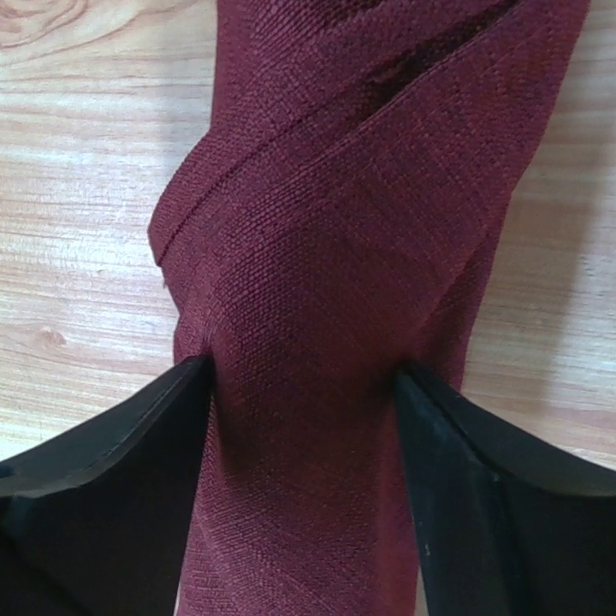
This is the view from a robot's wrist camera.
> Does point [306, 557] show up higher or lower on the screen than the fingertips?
Point [306, 557] is lower in the camera image.
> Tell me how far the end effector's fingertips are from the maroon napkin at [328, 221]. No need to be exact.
The fingertips are 50 millimeters from the maroon napkin.
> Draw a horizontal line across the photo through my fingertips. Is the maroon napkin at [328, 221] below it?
No.
